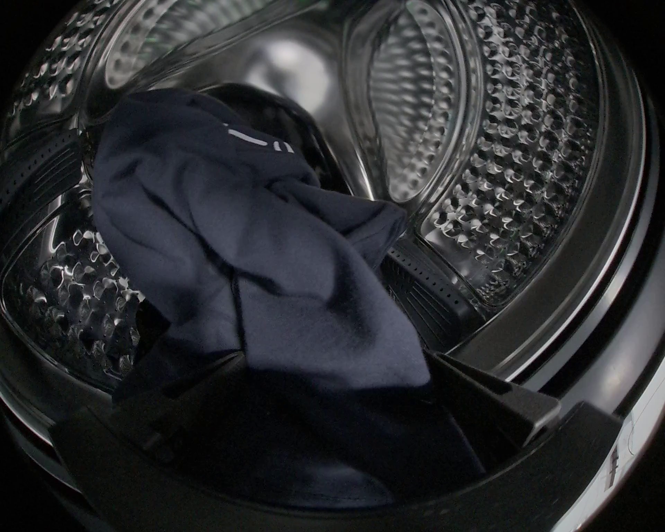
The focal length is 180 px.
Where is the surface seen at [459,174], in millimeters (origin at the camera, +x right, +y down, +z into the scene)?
(192, -138, 219)

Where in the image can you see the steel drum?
(526, 139)

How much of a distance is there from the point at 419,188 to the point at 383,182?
7.2 cm

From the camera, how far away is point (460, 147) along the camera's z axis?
0.21 metres

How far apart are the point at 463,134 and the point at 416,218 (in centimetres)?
15.4

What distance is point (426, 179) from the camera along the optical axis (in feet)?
0.81

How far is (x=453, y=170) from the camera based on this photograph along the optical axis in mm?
227

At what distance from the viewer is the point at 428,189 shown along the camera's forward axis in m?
0.25

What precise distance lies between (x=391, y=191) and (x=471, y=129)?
16.3cm

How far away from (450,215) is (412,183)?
7.5cm

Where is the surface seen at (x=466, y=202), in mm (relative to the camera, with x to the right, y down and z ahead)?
(191, -90, 211)

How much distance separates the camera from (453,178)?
0.23 metres

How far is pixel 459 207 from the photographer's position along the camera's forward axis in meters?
0.22

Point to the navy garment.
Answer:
[276,277]

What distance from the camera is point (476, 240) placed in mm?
197

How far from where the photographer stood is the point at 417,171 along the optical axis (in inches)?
9.47
